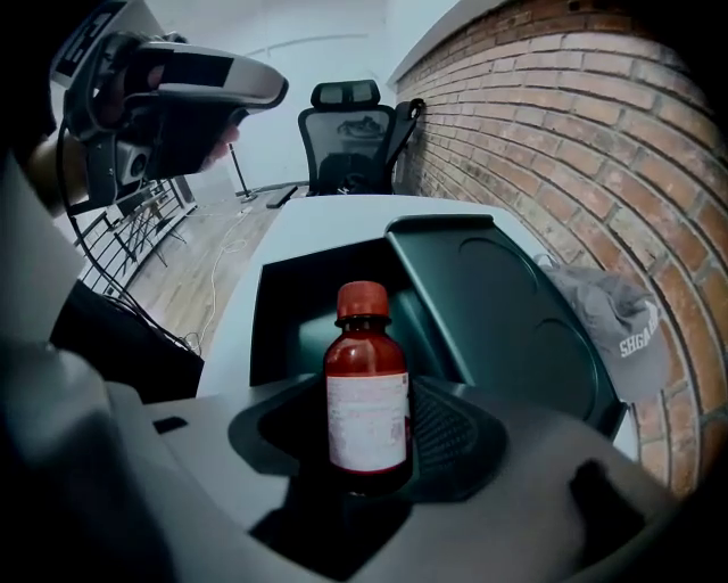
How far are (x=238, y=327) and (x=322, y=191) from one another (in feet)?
3.319

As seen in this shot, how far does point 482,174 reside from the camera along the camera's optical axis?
1.574 ft

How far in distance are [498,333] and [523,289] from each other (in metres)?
0.060

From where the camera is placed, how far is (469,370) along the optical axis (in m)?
0.084

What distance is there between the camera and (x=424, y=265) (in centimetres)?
12.9

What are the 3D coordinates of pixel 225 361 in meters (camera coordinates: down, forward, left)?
(0.075, 0.146, 0.151)

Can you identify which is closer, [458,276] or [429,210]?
[458,276]

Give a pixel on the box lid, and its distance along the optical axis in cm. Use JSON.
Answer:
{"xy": [499, 313], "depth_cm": 10.6}

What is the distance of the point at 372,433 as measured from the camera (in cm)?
7.0

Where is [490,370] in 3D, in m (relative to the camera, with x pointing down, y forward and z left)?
(0.047, 0.083, -0.073)

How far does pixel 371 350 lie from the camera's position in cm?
8.0

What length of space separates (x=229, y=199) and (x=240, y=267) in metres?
2.302

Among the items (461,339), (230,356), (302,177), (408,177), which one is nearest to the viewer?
(461,339)

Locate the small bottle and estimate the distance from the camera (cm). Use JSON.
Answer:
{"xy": [365, 382], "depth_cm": 7.3}

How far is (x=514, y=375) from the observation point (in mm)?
80

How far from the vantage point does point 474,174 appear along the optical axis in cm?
52.2

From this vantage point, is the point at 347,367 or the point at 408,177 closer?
the point at 347,367

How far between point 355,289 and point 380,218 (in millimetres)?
264

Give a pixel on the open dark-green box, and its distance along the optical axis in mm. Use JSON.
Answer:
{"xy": [298, 298], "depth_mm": 178}

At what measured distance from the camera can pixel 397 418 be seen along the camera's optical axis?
0.245 ft
